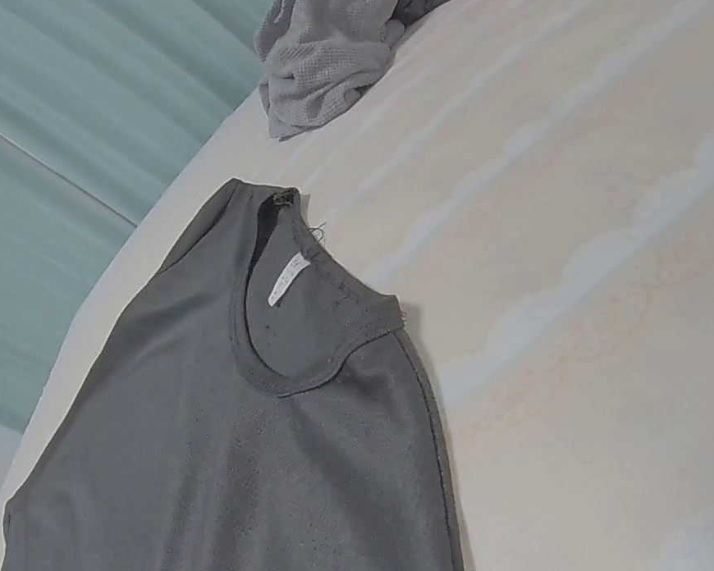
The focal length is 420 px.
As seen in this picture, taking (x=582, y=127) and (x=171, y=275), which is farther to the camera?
(x=171, y=275)

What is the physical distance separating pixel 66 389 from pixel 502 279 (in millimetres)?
776

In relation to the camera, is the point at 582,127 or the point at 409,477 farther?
the point at 582,127

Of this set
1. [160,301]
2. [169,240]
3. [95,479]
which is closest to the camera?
[95,479]

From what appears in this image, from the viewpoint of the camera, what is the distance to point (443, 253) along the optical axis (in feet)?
0.55

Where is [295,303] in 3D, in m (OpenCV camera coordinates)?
(-0.031, 0.008, 0.213)

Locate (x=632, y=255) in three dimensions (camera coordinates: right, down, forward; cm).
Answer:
(7.6, -1.2, 11.1)

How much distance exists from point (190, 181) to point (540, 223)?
2.857 ft

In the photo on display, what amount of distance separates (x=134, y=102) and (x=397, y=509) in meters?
1.71

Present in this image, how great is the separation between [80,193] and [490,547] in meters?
1.86

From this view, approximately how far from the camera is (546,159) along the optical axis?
0.529 ft

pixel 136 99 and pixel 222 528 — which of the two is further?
pixel 136 99

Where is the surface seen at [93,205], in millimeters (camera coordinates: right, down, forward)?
(-1022, -370, 1549)

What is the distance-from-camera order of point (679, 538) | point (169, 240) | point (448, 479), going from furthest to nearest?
point (169, 240) > point (448, 479) > point (679, 538)

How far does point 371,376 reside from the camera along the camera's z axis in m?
0.14

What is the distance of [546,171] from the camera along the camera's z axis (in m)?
0.16

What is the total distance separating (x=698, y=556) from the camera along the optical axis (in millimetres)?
57

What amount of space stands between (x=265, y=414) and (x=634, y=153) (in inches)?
6.71

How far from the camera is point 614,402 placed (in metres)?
0.09

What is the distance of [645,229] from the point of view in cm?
11.3

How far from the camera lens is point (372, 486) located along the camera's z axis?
11.3 cm

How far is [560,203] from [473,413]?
0.08 meters

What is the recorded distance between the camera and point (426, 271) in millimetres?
167
